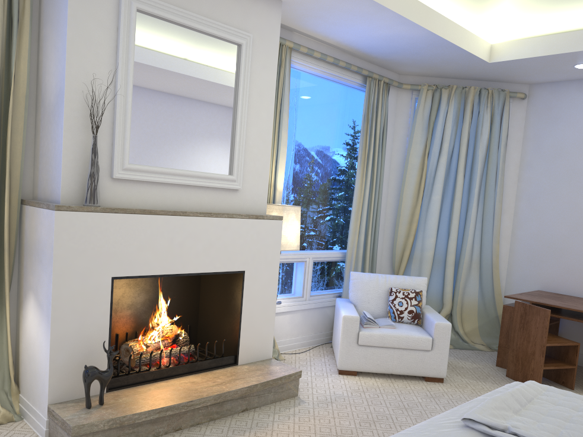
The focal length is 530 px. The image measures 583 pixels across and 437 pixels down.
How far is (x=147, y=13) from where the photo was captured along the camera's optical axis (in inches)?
110

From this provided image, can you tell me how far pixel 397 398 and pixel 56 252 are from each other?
2.28m

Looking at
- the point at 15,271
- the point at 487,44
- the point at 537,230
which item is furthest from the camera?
the point at 537,230

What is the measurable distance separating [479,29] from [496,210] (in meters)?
1.62

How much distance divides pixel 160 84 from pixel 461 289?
3392mm

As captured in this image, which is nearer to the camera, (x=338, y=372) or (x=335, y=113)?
(x=338, y=372)

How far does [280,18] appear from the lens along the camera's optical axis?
345 centimetres

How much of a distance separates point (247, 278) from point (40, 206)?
4.14 feet

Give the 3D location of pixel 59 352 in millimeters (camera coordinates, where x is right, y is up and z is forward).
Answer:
(-1117, -646, 2507)

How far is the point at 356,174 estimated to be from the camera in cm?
463

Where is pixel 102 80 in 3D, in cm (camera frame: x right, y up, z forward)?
(-94, 69, 267)

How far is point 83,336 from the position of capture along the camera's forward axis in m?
2.59

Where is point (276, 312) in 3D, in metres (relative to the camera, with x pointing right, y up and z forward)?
(-0.12, -0.75, 4.16)

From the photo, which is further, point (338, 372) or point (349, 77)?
point (349, 77)

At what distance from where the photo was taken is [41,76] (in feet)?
9.09

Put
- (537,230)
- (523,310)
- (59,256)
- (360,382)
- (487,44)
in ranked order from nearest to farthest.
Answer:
1. (59,256)
2. (360,382)
3. (523,310)
4. (487,44)
5. (537,230)

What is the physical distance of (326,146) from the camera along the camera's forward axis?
14.9 ft

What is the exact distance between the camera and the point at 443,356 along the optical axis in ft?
12.3

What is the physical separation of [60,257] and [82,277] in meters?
0.15

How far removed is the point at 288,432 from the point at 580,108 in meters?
3.82

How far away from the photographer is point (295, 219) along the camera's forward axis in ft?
12.2

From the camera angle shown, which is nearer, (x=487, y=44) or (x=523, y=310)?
(x=523, y=310)

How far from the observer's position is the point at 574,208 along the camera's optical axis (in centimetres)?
465
